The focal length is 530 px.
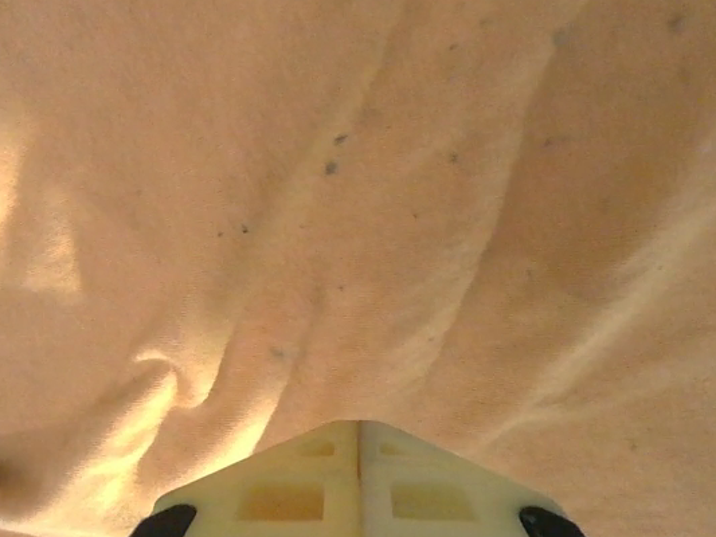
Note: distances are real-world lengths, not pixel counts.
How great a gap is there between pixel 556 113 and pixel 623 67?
0.014 m

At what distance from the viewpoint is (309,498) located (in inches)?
2.88

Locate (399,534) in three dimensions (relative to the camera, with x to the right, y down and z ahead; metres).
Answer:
(0.005, 0.031, 0.062)

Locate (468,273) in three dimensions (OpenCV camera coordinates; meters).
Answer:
(0.024, 0.001, 0.115)

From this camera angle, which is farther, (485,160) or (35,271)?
(35,271)

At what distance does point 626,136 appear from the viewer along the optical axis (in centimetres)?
10.0

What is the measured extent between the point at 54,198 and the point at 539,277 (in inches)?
4.48

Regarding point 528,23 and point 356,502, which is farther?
point 528,23

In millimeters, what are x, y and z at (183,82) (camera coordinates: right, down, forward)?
(-37, -39, 109)

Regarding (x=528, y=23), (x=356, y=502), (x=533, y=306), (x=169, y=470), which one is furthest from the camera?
(x=169, y=470)

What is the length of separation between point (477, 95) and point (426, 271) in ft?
0.125

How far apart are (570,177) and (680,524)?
9.4 cm

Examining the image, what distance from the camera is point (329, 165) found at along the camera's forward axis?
0.365 ft

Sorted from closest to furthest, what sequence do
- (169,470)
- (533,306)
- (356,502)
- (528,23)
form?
(356,502) < (528,23) < (533,306) < (169,470)

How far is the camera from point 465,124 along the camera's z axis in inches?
4.08

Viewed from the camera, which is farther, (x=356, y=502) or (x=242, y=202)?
(x=242, y=202)

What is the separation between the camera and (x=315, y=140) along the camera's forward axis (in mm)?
109

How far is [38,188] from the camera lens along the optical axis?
0.125 metres

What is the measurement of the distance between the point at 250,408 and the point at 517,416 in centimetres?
6.8

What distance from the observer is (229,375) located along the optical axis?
0.448ft

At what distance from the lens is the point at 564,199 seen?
10.6cm

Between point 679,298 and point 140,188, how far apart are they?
12.0cm

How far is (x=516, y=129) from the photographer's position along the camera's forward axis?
0.103m
